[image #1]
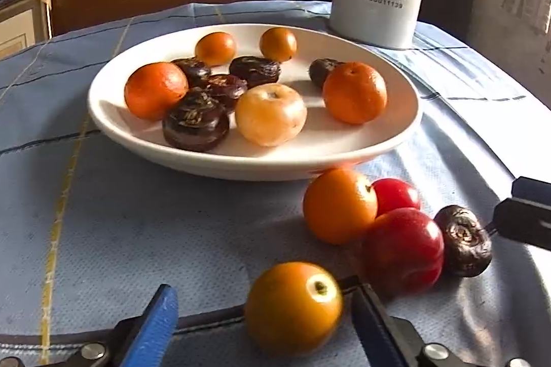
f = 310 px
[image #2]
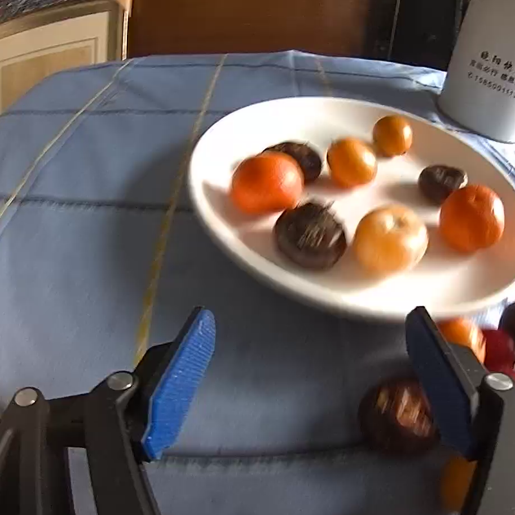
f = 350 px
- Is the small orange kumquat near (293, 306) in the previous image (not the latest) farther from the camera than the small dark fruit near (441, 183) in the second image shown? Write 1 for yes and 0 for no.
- 0
